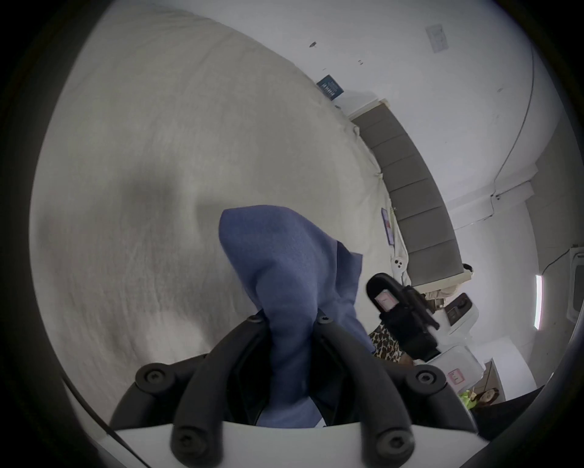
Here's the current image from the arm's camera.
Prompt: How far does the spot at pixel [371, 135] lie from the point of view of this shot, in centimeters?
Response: 88.8 centimeters

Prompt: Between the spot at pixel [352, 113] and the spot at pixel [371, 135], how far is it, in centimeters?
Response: 31.2 centimeters

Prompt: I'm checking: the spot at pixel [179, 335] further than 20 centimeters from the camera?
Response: No

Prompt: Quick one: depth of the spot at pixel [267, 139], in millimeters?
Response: 244 millimeters

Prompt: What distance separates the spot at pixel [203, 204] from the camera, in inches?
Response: 5.7 inches

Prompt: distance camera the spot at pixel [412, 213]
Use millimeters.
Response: 703 millimeters

